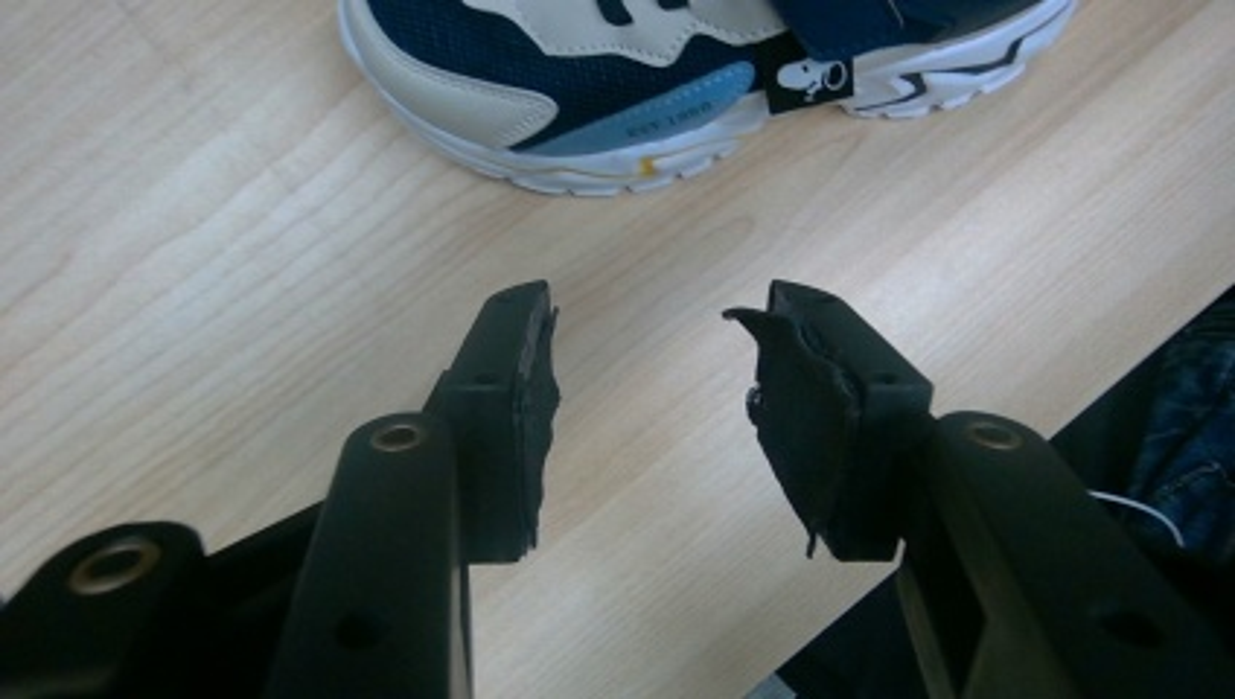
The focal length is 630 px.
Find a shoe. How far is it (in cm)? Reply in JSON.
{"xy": [581, 94], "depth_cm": 16.5}
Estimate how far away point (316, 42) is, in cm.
20.6
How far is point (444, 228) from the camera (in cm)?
20.9
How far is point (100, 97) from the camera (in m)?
0.202
